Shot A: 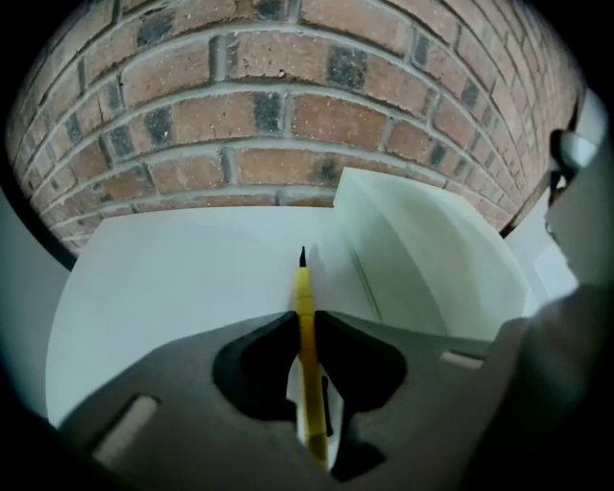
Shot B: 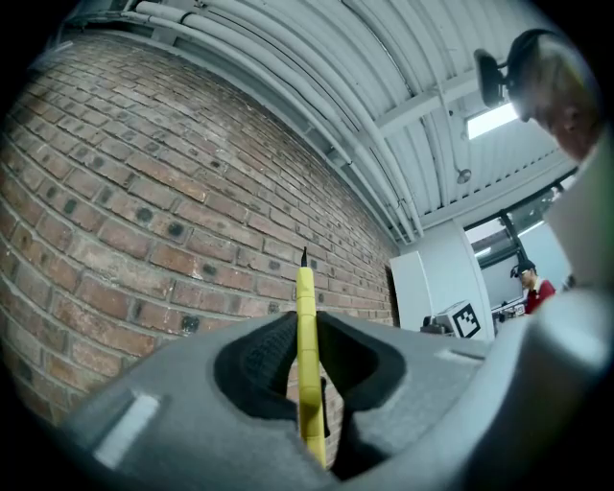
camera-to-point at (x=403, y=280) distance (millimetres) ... 1054
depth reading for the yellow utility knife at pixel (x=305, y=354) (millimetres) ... 90
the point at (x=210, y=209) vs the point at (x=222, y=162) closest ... point at (x=210, y=209)
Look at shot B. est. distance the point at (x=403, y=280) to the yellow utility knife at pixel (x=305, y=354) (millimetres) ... 1269
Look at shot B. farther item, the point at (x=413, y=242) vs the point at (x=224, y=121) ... point at (x=413, y=242)
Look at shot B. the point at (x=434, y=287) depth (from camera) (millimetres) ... 1559
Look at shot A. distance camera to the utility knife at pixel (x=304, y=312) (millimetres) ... 102
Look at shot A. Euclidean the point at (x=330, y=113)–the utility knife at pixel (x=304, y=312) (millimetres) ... 190
